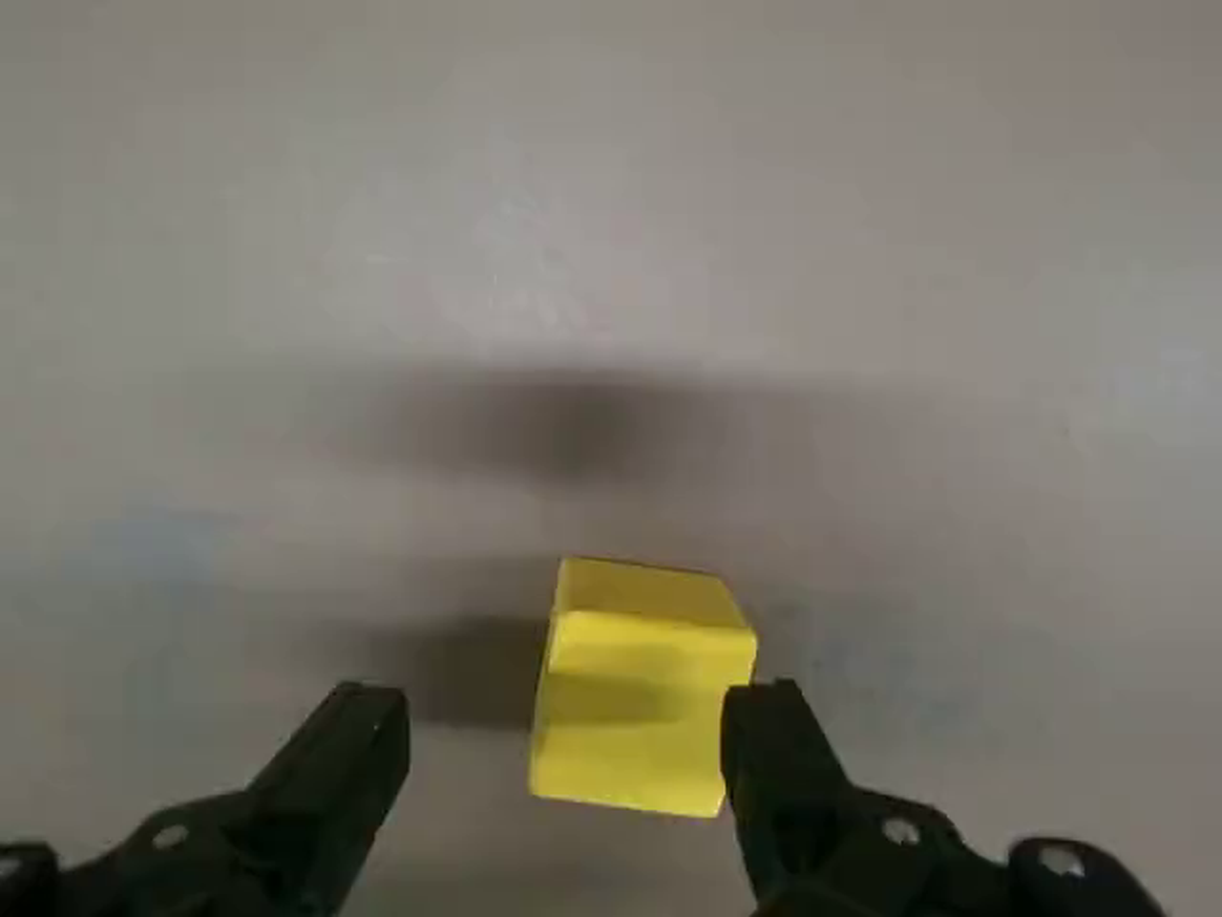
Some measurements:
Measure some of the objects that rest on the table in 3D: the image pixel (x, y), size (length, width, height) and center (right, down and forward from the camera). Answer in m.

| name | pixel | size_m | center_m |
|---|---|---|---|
| yellow block | [640, 663] | [0.051, 0.048, 0.047] | [0.006, 0.057, 0.200] |

